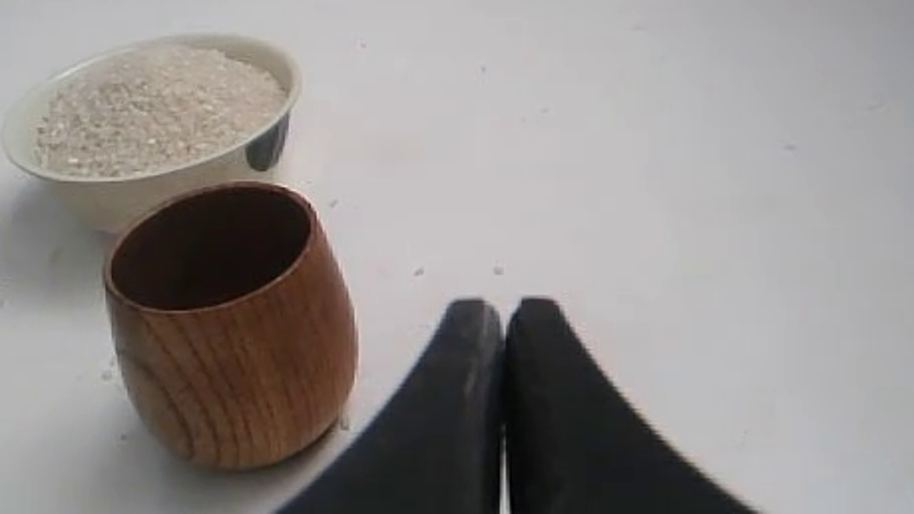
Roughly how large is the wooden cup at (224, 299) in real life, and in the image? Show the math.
Physical span ≈ 9.3 cm
Endpoints: (195, 194), (271, 462)
Span in the image = √((271 - 195)² + (462 - 194)²) = 279 px
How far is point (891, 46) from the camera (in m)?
0.536
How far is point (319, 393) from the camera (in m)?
0.315
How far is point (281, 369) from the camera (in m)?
0.300
